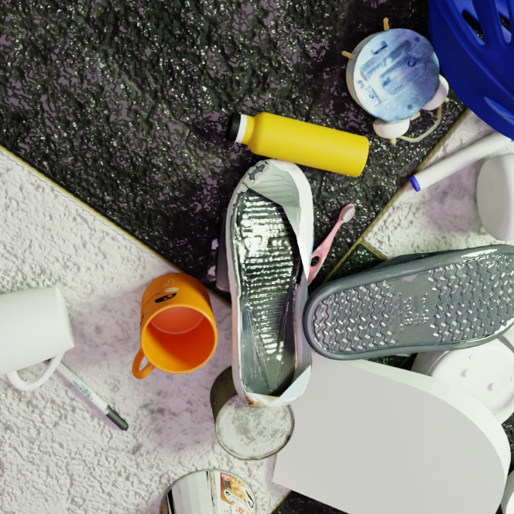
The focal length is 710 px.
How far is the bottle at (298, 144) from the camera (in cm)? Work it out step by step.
Edges: (228, 125), (367, 158)
Physical span ≈ 14.7 cm
Span in pixels = √((367 − 228)² + (158 − 125)²) = 143 px
Depth = focal length × physical span ÷ span in pixels = 710 × 14.7 ÷ 143 = 73.0 cm
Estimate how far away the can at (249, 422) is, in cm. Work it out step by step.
Edges: (210, 389), (287, 441)
Physical span ≈ 10.7 cm
Span in pixels = √((287 − 210)² + (441 − 389)²) = 93 px
Depth = focal length × physical span ÷ span in pixels = 710 × 10.7 ÷ 93 = 81.7 cm
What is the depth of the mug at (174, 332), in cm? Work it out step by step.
Edges: (174, 273), (174, 373)
Physical span ≈ 10.7 cm
Span in pixels = 373 − 273 = 100 px
Depth = focal length × physical span ÷ span in pixels = 710 × 10.7 ÷ 100 = 76.0 cm
